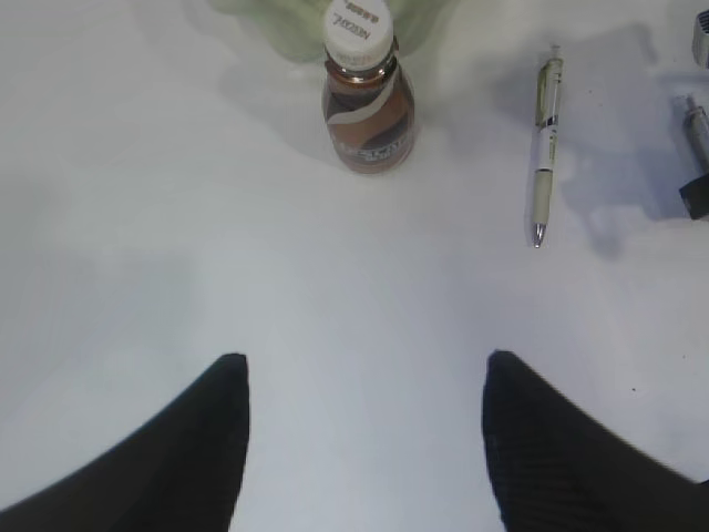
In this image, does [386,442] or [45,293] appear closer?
[386,442]

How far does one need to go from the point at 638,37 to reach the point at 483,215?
0.575 feet

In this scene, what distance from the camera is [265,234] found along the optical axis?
40.1 cm

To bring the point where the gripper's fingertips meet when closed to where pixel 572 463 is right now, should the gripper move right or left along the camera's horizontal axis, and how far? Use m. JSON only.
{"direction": "right", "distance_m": 0.028}

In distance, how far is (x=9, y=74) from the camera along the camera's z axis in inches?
17.10

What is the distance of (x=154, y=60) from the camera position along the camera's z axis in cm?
42.7

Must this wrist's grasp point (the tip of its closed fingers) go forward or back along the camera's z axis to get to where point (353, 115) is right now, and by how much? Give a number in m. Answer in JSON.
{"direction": "forward", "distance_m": 0.183}

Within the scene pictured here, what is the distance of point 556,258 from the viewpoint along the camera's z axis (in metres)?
0.384

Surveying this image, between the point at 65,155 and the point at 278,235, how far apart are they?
17.8cm

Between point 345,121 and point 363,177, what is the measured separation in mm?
94

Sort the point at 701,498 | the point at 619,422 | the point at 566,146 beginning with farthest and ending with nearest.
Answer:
the point at 566,146
the point at 619,422
the point at 701,498

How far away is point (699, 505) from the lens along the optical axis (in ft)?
0.214

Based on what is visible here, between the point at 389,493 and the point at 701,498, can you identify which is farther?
the point at 389,493

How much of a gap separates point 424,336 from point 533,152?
0.155m

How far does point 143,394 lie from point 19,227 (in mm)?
159

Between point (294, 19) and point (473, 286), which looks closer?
point (473, 286)

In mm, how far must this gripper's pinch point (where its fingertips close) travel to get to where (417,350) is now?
267

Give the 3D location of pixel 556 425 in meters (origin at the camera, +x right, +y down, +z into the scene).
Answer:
(0.032, 0.028, 0.087)

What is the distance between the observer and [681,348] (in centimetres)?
37.0

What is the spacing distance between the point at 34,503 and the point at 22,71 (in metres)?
0.462

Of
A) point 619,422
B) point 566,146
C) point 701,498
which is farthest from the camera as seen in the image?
point 566,146

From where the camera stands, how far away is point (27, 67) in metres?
0.434

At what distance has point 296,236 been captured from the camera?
1.310ft

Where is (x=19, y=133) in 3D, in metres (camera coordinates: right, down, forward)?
(-0.260, -0.089, 0.426)

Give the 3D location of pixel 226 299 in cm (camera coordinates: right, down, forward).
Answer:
(-9.4, 3.8, 39.6)

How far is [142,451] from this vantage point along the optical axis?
0.080 m

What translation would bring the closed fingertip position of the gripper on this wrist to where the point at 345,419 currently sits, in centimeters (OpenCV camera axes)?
(-0.9, 8.7, 25.8)
